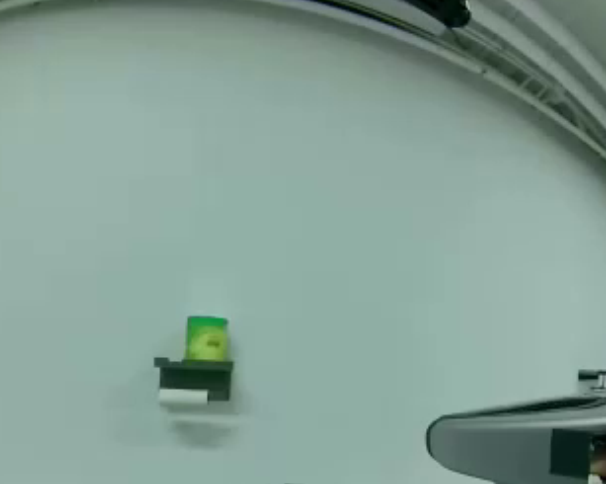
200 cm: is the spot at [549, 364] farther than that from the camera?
no
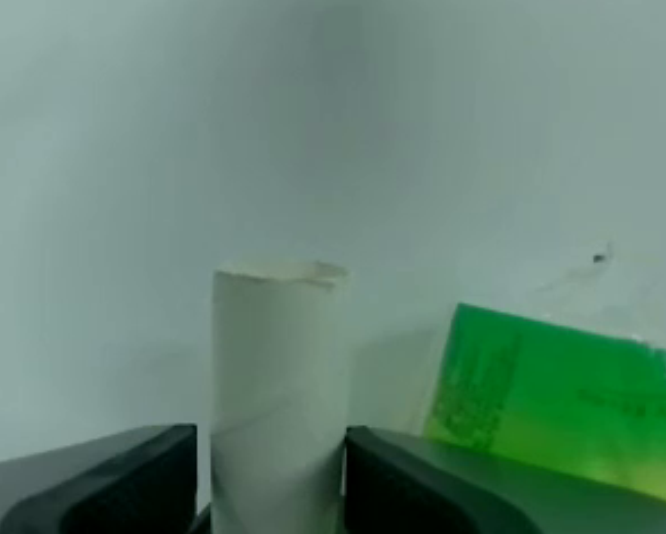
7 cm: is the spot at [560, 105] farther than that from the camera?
yes
